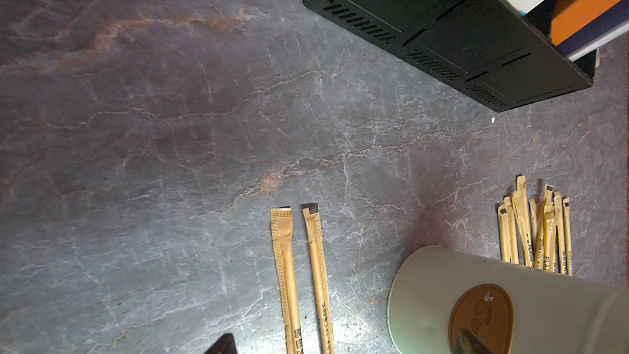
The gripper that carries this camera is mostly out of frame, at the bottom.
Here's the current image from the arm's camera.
How far does the brown leather-like oval label sit to either side of the jaws? Roughly is fine. Use a full sentence. Answer: The left-right offset of the brown leather-like oval label with respect to the end effector is 9 cm to the right.
